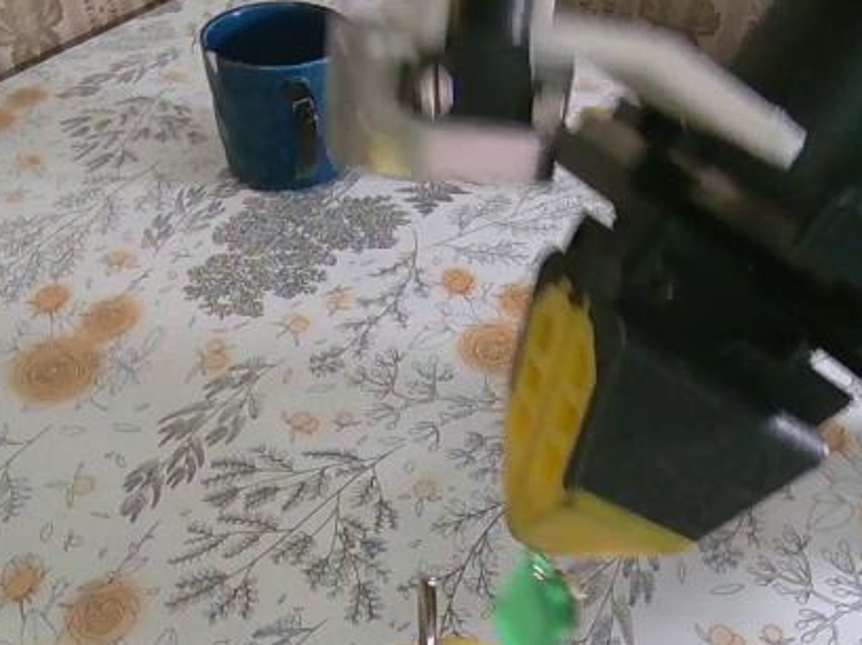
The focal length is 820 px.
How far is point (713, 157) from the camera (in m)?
0.150
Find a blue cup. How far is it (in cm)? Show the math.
Position in the image: (264, 47)
Opposite edges: (264, 2), (274, 188)
Apparent size = √((274 - 264)² + (188 - 2)²) = 186 px
Actual size ≈ 11.4 cm
Depth = focal length × actual size / apparent size = 820 × 11.4 / 186 = 50.3 cm
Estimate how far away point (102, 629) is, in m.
0.311
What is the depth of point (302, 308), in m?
0.439
